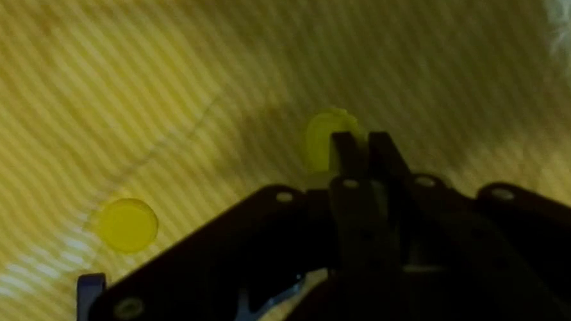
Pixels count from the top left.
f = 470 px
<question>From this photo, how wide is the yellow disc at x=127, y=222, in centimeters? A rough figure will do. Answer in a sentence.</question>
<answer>The yellow disc at x=127, y=222 is approximately 3 cm in width.</answer>
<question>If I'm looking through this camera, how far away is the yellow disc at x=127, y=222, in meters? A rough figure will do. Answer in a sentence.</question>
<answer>The camera sees the yellow disc at x=127, y=222 at a depth of 0.27 m.</answer>
